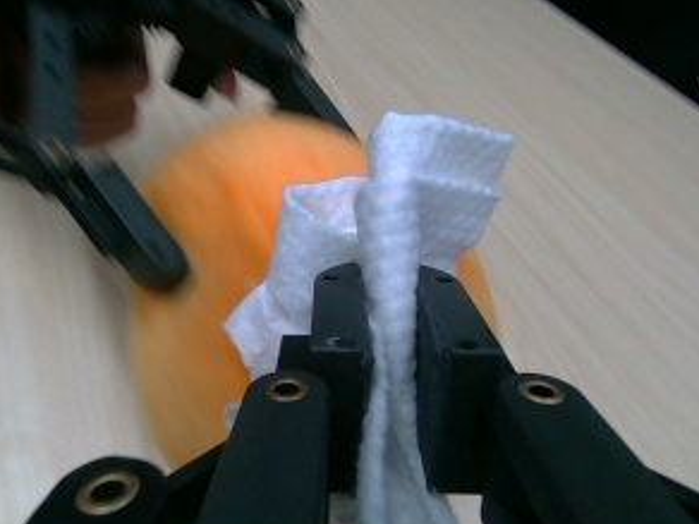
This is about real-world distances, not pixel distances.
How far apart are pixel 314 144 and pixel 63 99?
70mm

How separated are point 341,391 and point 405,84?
1.223 ft

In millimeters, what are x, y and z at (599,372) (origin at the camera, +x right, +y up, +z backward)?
(124, -55, -261)

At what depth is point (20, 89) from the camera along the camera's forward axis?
0.152 meters

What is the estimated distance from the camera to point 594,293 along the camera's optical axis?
0.299m

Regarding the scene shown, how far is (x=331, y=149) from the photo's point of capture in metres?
0.145

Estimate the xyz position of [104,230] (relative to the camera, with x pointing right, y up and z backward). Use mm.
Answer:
(-68, 9, -142)

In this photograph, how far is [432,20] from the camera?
0.502 metres

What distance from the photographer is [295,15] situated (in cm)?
19.3

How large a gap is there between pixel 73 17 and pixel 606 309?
0.282 m

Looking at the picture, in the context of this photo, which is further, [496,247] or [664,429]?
[496,247]

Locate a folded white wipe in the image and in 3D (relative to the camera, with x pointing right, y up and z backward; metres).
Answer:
(398, 278), at (0.008, -0.003, -0.091)

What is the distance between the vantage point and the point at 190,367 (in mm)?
125

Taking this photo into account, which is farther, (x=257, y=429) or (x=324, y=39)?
(x=324, y=39)

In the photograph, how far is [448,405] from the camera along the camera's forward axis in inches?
2.90

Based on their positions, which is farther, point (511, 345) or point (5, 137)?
point (511, 345)

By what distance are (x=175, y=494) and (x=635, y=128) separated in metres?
0.482

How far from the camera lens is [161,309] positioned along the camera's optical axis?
13.2cm
